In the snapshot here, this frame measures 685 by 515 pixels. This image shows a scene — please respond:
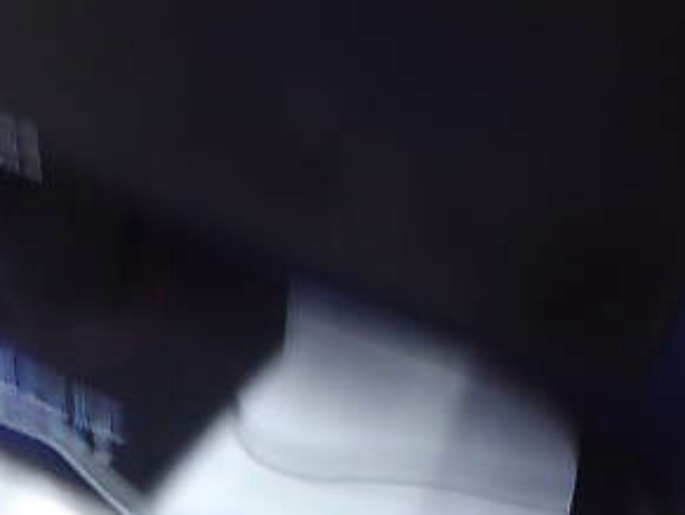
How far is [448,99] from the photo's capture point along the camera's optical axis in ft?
1.387

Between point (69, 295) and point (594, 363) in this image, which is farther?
point (69, 295)

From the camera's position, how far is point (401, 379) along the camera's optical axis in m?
0.661

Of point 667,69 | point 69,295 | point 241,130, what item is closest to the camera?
point 667,69

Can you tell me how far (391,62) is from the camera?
0.421 meters

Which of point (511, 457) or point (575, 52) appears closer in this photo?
point (575, 52)

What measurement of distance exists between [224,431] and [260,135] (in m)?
0.206

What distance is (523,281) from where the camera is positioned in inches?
18.36

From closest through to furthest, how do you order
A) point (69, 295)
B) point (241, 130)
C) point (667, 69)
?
point (667, 69) < point (241, 130) < point (69, 295)

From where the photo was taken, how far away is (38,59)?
1.574 ft

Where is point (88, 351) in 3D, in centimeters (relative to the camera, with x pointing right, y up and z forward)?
(-14.5, -5.4, 60.3)

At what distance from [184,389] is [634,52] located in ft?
1.052

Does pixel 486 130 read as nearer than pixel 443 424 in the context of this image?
Yes

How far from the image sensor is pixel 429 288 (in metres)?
0.488

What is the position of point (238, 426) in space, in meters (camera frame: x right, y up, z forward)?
(-0.058, -0.096, 0.605)

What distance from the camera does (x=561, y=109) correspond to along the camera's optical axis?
0.408 meters

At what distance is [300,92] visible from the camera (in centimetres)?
44.3

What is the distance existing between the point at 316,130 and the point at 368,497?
0.753ft

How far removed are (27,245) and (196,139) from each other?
0.202 meters

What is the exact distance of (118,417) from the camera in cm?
57.5

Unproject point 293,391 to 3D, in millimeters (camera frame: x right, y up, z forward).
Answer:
(-29, -79, 634)

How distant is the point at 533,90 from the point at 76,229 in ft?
0.963

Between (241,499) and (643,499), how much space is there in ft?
0.793
